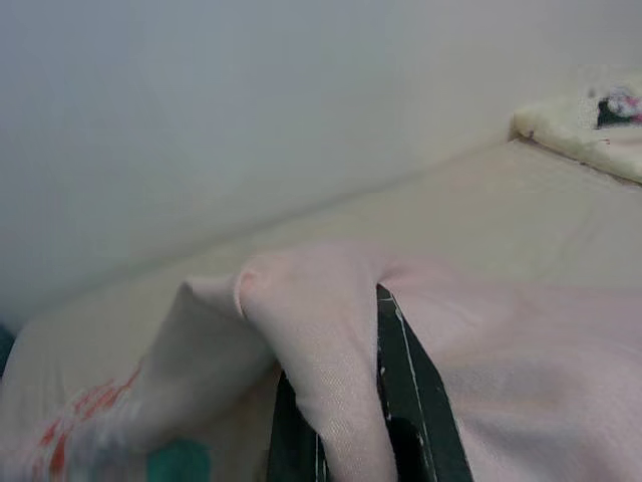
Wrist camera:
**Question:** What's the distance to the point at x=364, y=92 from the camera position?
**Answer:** ~0.829 meters

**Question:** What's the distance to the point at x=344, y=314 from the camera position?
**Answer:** ~0.076 meters

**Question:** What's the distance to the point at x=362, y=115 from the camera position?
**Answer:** ~0.848 meters

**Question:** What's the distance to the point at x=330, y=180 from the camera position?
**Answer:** ~0.885 meters

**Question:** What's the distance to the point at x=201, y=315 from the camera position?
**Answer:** ~0.089 meters

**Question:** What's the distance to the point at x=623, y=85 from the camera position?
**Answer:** ~1.132 meters

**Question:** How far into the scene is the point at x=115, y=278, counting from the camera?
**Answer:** ~0.826 meters

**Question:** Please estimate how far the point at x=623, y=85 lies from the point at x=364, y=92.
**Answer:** ~0.819 meters

